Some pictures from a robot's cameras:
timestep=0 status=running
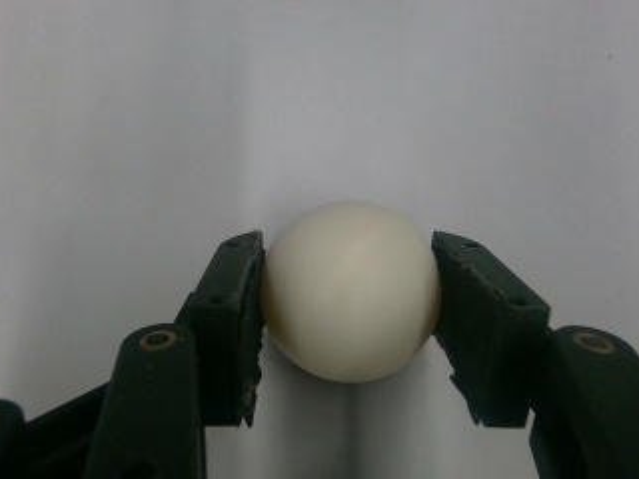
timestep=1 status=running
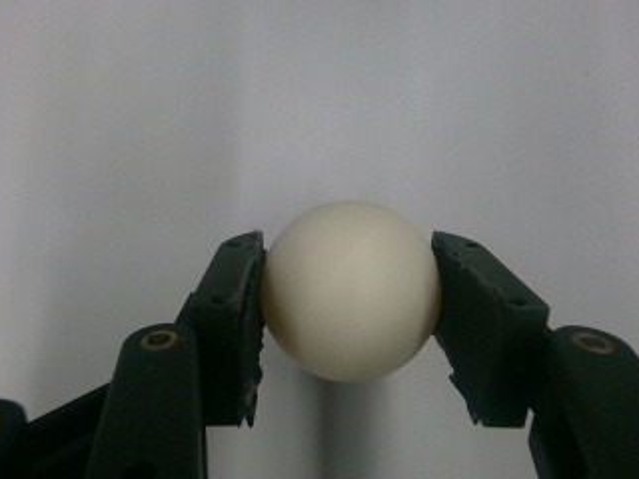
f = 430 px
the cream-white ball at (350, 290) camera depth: 7.6 cm.
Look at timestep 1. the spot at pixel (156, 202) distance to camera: 14.3 cm.
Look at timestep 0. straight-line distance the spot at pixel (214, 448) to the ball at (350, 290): 6.7 cm.
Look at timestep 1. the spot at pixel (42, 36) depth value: 15.5 cm.
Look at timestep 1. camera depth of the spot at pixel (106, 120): 14.8 cm.
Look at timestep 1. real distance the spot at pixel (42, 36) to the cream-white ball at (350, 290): 15.7 cm.
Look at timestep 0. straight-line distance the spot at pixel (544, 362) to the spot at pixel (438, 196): 6.3 cm.
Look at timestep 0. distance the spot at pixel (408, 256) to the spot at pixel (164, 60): 9.8 cm.
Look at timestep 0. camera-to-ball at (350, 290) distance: 7.3 cm.
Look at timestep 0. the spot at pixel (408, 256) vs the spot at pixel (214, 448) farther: The spot at pixel (214, 448).
